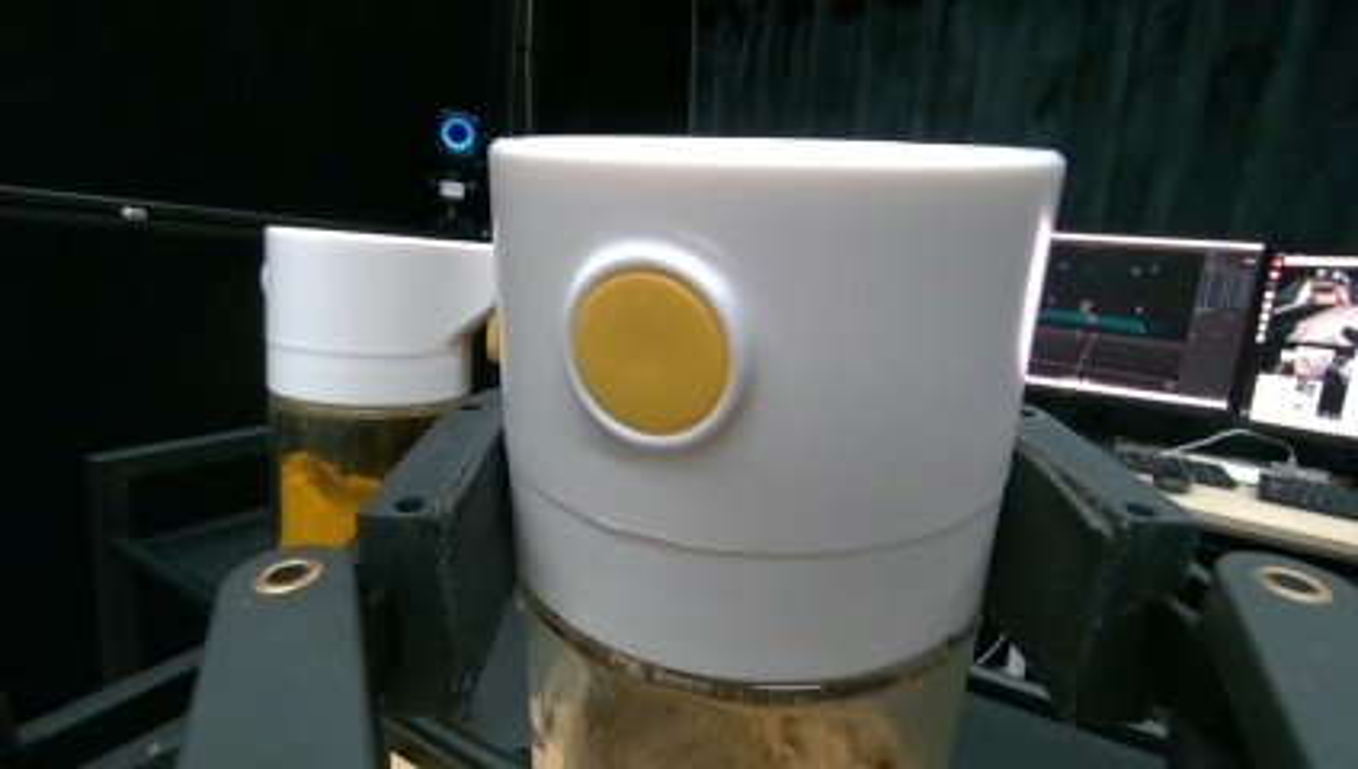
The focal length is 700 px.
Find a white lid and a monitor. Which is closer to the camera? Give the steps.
White lid: at (379, 299), depth ~ 17.3 cm
Monitor: at (1145, 302), depth ~ 145.4 cm
Comparison: 17.3 < 145.4
Closer: white lid
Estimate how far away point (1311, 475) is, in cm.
130.7
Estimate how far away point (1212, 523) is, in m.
1.080
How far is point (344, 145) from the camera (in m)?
1.084
